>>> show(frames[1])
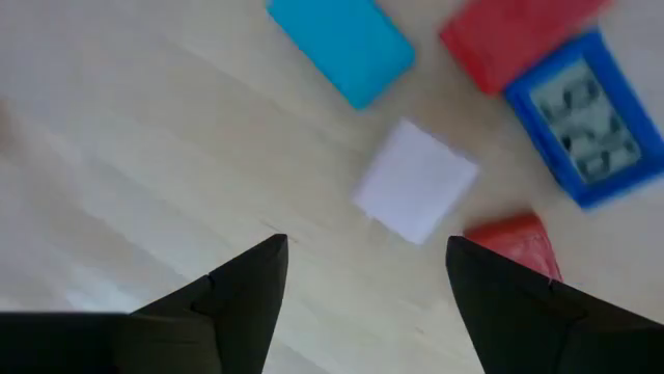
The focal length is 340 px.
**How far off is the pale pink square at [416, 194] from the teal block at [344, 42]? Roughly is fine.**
7cm

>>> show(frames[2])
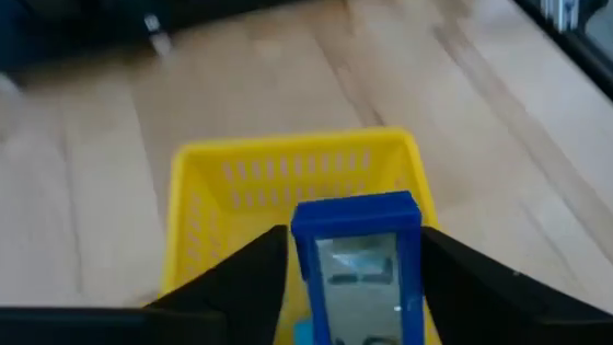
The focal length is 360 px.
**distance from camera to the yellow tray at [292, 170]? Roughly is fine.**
18cm

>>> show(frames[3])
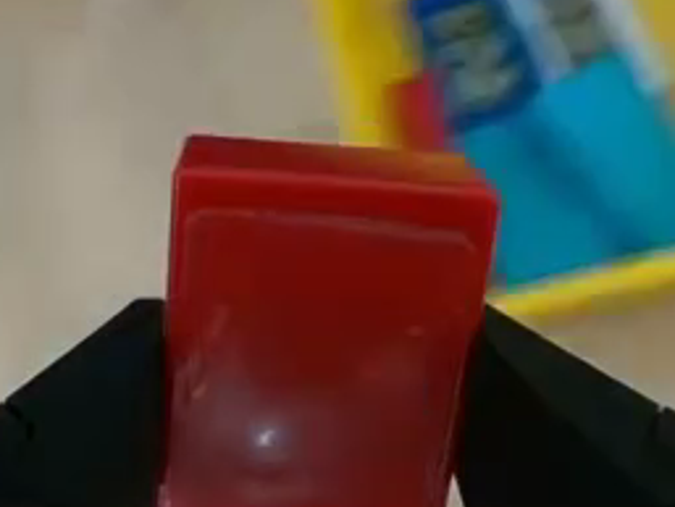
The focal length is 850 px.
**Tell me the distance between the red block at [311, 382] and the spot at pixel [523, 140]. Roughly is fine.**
22cm

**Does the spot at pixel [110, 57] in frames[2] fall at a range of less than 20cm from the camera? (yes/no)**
no

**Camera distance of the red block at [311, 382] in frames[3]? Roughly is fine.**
9cm

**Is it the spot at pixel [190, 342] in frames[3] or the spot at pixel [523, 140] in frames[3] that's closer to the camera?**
the spot at pixel [190, 342] in frames[3]

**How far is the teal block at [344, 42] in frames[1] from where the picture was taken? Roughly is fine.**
15cm

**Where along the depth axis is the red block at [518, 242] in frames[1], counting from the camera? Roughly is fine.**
15cm

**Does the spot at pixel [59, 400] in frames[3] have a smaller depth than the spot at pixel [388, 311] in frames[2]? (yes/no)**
yes

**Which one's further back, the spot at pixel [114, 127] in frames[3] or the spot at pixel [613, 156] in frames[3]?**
the spot at pixel [114, 127] in frames[3]

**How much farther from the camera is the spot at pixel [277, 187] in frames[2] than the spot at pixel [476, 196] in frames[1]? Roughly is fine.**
3cm

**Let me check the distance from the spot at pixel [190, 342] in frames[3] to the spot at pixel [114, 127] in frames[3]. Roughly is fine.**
27cm

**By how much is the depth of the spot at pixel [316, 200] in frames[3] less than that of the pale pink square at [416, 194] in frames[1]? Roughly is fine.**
6cm

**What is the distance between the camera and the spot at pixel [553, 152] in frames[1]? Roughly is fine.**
14cm

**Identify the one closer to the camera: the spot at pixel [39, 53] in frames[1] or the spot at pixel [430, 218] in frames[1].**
the spot at pixel [430, 218] in frames[1]

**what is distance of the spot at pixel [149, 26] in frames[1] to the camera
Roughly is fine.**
19cm

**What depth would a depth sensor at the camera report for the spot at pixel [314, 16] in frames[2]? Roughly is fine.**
30cm

